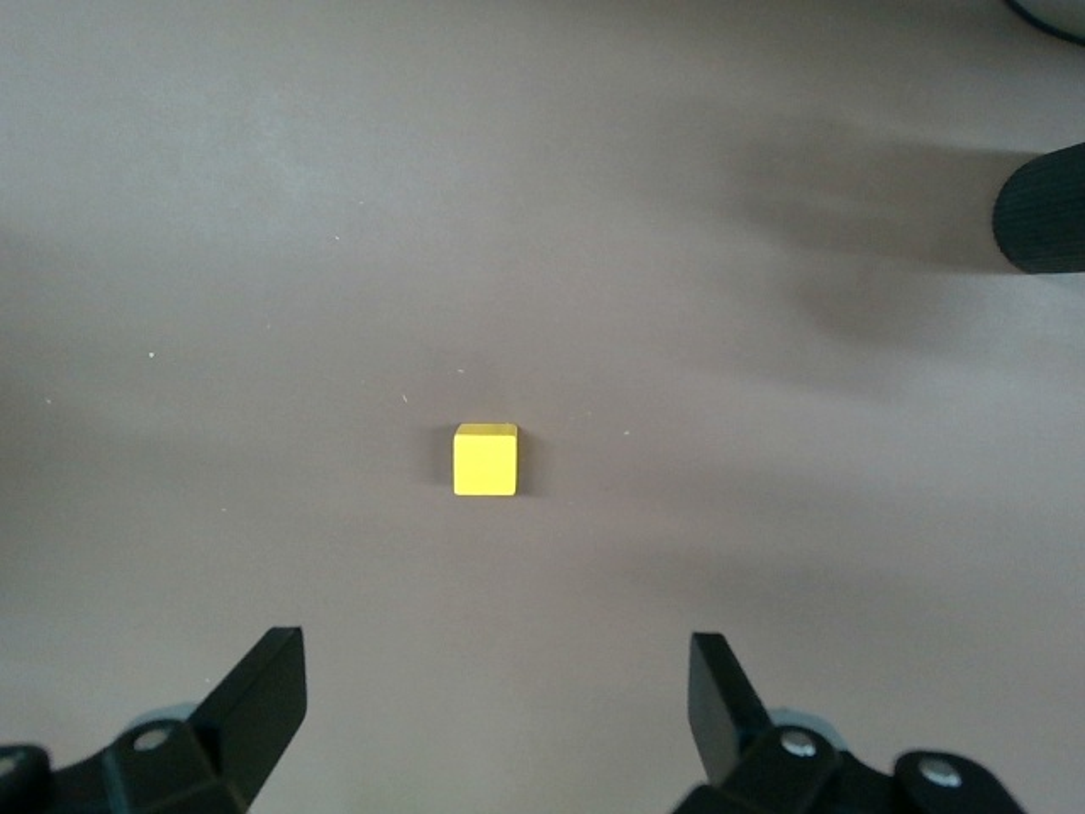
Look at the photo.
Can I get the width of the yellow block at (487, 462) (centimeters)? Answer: 5.1 cm
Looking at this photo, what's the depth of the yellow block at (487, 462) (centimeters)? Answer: 52.2 cm
